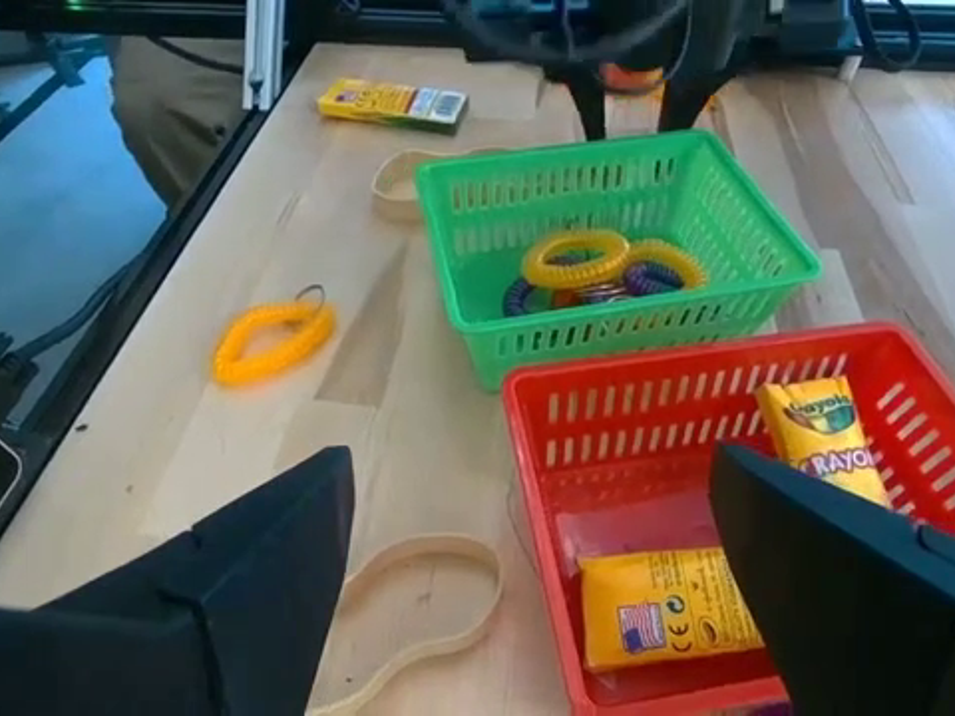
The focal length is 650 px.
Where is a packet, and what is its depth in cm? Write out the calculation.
Location: (663, 607)
Opposite edges: (659, 551), (674, 659)
Span in pixels = √((674 − 659)² + (659 − 551)²) = 109 px
Actual span ≈ 3.3 cm
Depth = focal length × actual span / span in pixels = 650 × 3.3 / 109 = 19.7 cm
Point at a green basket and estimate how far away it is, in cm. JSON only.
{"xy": [659, 187], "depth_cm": 33.8}
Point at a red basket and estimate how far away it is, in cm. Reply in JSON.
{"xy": [619, 420], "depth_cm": 24.5}
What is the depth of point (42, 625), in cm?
3.9
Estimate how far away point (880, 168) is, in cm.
40.2
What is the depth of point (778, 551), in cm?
8.7
